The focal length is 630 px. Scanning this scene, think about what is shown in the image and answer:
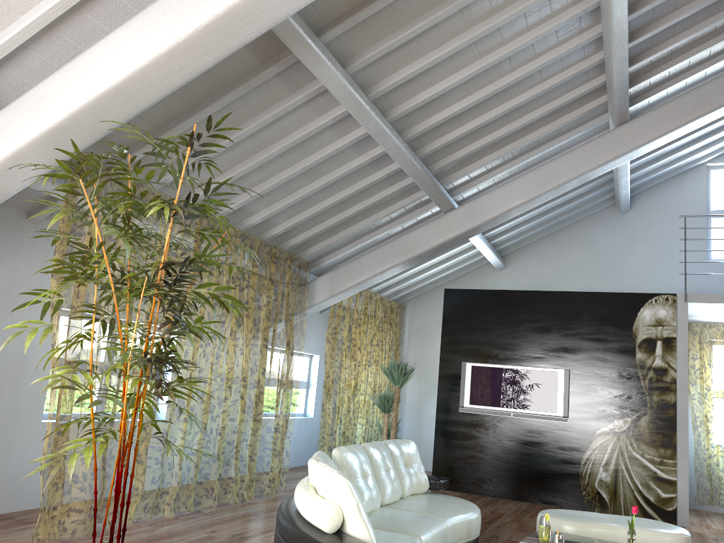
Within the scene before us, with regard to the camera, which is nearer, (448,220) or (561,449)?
(448,220)

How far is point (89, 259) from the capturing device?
307 centimetres

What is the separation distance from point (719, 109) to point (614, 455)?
396 centimetres

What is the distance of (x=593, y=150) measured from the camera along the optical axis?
6533mm

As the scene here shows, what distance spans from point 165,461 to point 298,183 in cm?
422

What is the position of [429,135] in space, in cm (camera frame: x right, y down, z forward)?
(64, -128, 591)

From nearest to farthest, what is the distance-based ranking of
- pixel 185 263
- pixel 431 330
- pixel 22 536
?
pixel 185 263 < pixel 22 536 < pixel 431 330

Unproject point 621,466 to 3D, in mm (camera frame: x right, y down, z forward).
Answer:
(3010, 2257, 7264)

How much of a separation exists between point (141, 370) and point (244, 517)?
2686 millimetres

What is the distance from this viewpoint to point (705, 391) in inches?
511

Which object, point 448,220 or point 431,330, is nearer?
point 448,220

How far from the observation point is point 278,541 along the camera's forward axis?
308cm

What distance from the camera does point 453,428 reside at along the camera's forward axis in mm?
8103

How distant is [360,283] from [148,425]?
7.08 meters

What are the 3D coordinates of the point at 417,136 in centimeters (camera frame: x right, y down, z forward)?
(52, -126, 587)

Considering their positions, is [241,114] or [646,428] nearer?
[241,114]

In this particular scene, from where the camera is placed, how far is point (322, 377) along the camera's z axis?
963 centimetres

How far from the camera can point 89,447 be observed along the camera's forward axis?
2859 millimetres

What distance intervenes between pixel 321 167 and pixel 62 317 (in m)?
4.85

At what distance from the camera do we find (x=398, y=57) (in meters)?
4.72

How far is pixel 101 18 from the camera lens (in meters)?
3.53

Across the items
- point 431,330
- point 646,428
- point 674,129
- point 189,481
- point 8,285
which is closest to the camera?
point 8,285

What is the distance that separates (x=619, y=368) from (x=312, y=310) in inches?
147
